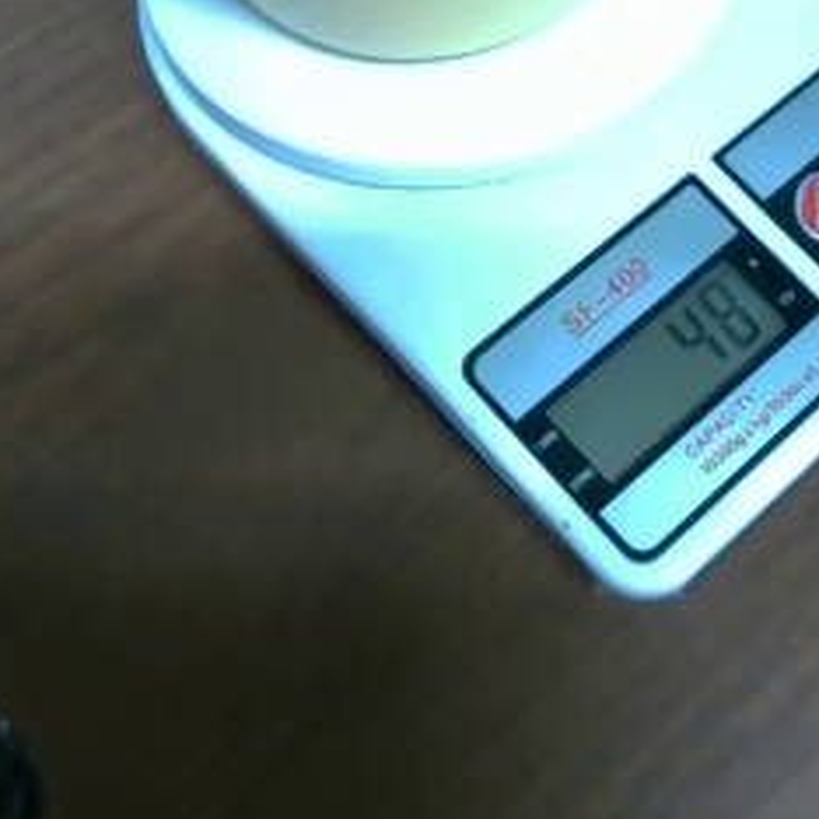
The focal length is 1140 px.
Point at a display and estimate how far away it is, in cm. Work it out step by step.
Location: (708, 334)
Opposite edges: (579, 448), (758, 291)
Apparent size = sqrt((758 - 579)^2 + (448 - 291)^2) = 238 px
Real size: about 5.1 cm
Depth = focal length * real size / apparent size = 1140 * 5.1 / 238 = 24.4 cm
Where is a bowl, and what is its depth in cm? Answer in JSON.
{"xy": [439, 1], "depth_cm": 21.3}
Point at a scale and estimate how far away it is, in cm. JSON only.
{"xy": [670, 215], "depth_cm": 24.4}
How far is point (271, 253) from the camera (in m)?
0.265
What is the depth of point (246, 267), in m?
0.263
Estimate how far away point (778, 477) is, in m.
0.226
